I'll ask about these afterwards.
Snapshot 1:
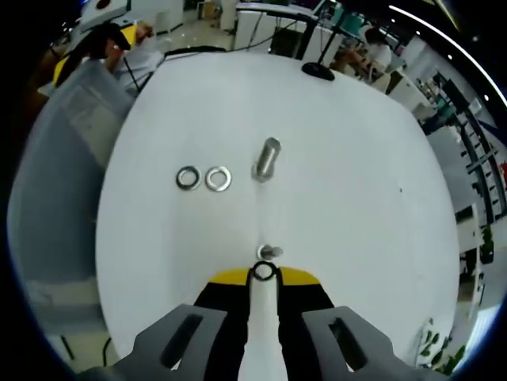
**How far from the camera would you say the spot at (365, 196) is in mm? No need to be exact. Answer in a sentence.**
It's roughly 253 mm from the lens.

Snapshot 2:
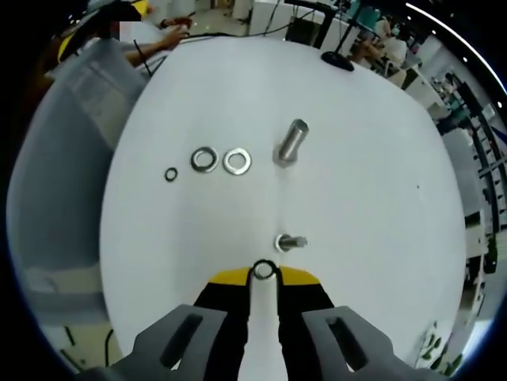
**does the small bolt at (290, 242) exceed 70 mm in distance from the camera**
Yes

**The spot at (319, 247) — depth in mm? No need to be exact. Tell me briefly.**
184 mm from the camera.

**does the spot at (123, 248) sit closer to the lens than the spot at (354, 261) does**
Yes

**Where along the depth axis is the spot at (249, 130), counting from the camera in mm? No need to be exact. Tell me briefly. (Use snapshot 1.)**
Depth: 256 mm.

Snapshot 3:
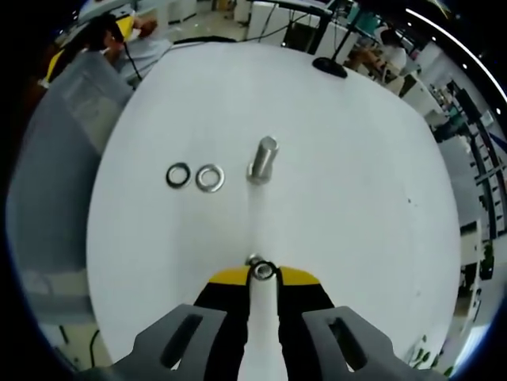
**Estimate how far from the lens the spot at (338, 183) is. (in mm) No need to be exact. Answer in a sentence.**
Its depth is about 225 mm.

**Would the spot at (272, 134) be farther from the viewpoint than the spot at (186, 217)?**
Yes

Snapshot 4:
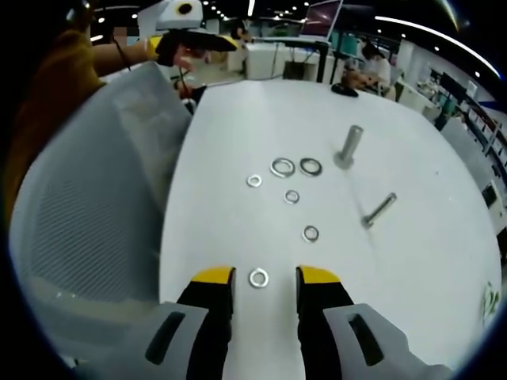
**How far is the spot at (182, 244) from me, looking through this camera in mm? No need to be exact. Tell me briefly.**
About 162 mm from the camera.

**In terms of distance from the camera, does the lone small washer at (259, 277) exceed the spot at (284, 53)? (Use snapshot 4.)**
No

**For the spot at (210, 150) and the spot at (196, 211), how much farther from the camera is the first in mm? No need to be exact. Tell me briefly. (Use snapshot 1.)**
Something like 34 mm.

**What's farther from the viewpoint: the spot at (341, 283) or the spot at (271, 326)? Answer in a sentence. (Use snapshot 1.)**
The farther one is the spot at (341, 283).

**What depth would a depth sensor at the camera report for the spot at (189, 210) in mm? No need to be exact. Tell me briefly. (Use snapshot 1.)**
Estimated at 196 mm.

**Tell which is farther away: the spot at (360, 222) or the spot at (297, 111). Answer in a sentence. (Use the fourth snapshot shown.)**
I'd go with the spot at (297, 111).

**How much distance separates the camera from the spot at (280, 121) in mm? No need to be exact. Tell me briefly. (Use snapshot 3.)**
Close to 243 mm.

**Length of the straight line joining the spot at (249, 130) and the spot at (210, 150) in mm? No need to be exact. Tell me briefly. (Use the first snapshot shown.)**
Looks like 72 mm.

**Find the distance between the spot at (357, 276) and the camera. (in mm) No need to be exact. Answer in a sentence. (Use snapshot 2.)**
I'd estimate 178 mm.

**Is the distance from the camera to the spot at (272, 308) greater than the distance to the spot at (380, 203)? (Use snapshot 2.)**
No

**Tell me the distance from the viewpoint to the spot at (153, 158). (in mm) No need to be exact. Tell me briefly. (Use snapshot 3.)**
Somewhere near 192 mm.

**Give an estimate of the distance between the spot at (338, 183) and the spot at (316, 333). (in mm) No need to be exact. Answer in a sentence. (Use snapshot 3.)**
It's about 215 mm.

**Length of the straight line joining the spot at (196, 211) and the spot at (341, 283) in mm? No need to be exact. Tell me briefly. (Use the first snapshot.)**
Roughly 220 mm.

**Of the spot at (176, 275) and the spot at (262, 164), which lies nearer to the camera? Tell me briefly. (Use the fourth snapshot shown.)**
Looks like the spot at (176, 275).

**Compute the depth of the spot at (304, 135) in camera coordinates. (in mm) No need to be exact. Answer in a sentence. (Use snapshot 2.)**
That's 156 mm.

